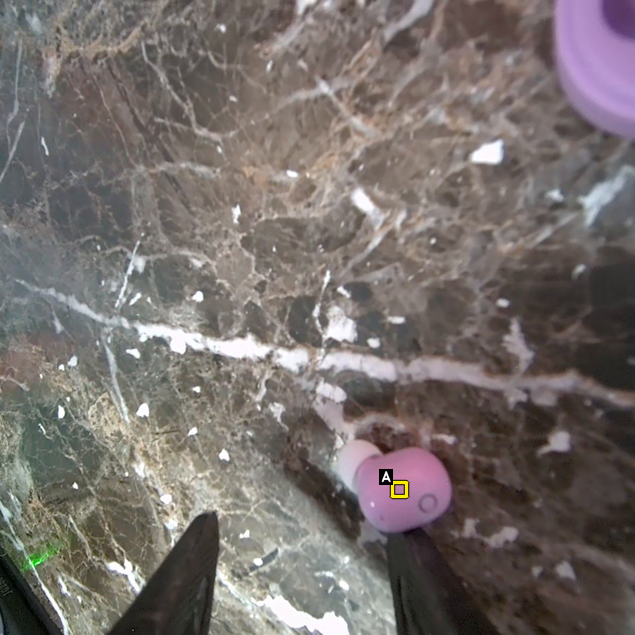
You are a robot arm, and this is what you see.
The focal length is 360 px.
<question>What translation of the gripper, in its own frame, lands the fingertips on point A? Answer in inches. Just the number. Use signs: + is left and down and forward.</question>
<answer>(-0.9, -0.8, -0.2)</answer>
